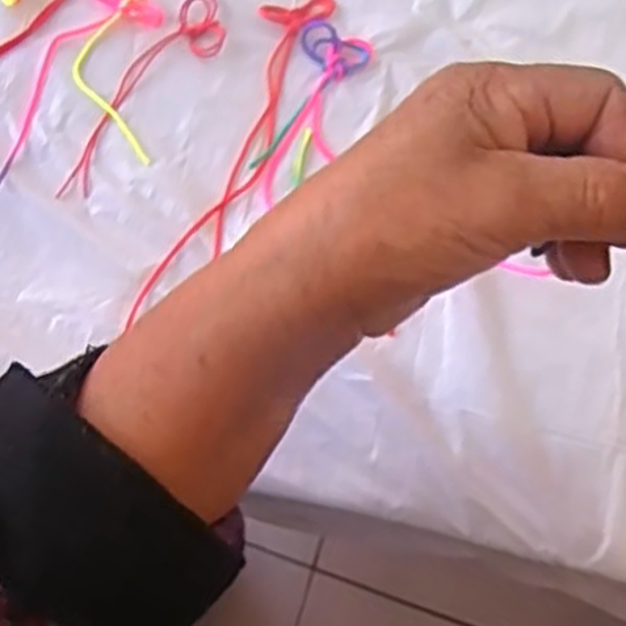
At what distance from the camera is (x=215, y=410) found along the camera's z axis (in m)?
0.262

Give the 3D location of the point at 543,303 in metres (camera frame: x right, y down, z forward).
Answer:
(0.105, -0.006, 0.427)

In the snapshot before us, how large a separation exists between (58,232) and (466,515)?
0.230 m

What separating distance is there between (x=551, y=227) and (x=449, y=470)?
7.37 inches

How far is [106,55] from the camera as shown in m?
0.451

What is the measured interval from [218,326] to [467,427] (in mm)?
193

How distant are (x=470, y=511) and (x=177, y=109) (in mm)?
236

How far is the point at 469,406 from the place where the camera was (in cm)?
41.7

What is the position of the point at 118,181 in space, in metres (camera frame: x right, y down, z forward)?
(-0.097, -0.066, 0.435)

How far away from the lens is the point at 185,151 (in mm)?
441

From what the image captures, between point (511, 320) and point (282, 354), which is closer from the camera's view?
point (282, 354)

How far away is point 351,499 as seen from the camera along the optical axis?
1.335 ft

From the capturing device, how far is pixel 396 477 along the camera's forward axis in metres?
0.410

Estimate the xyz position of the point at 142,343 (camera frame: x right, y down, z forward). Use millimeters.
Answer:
(-52, 9, 267)

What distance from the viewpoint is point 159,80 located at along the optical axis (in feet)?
1.476

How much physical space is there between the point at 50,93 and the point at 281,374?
0.253 m

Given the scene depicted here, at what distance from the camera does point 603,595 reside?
45.8 centimetres

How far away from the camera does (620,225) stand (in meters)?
0.256

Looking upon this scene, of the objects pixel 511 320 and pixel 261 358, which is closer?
pixel 261 358

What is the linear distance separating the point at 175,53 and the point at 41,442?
26.8 centimetres
